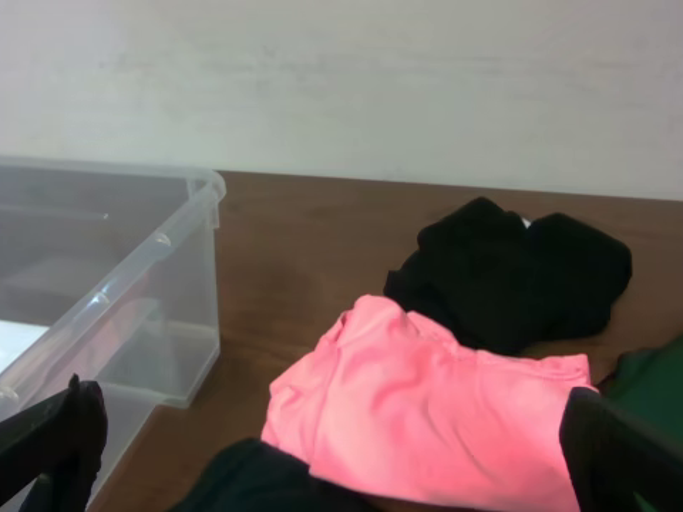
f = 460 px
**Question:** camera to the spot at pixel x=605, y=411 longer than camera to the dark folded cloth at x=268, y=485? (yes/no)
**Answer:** No

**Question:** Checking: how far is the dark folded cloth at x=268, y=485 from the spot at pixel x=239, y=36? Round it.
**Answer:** 51 cm

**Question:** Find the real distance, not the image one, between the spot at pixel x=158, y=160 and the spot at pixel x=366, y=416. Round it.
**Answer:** 55 cm

